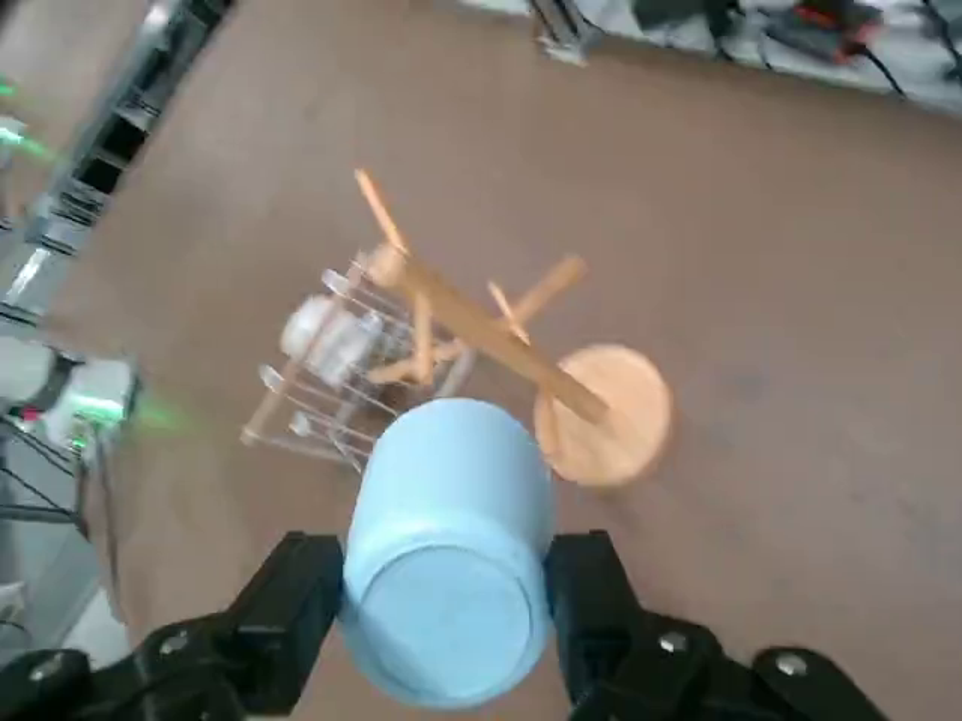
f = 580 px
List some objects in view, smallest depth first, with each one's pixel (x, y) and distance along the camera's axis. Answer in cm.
wooden mug tree: [602, 415]; 59.1 cm
white wire dish rack: [326, 406]; 84.5 cm

